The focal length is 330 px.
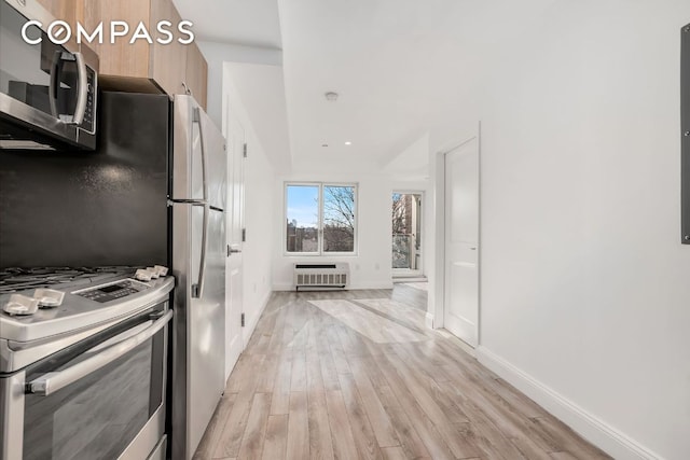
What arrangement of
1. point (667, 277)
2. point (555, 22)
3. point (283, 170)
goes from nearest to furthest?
point (667, 277) < point (555, 22) < point (283, 170)

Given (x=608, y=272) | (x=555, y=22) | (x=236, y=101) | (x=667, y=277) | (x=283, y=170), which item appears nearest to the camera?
(x=667, y=277)

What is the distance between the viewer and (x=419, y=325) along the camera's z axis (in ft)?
12.7

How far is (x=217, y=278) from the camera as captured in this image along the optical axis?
1.87 meters

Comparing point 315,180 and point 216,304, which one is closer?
point 216,304

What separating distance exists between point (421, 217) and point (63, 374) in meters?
7.38

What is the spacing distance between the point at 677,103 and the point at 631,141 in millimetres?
220

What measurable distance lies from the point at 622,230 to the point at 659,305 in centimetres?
37

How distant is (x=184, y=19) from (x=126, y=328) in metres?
1.82

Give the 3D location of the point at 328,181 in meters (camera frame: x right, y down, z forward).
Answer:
(-0.34, -0.98, 6.65)

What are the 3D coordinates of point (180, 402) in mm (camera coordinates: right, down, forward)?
(-713, 748, 1428)

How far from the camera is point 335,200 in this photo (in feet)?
22.3

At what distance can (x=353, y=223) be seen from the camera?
22.2 ft

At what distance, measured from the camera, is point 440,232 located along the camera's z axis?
145 inches

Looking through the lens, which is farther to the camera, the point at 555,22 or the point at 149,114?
the point at 555,22

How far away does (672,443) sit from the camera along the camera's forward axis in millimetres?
1383

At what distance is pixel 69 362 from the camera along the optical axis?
2.72 feet

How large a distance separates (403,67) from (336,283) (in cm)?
426

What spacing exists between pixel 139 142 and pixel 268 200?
13.9ft

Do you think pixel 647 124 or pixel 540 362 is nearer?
pixel 647 124

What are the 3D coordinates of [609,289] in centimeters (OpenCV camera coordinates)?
(134, 30, 167)

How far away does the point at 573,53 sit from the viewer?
1921mm

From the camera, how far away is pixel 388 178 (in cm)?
675
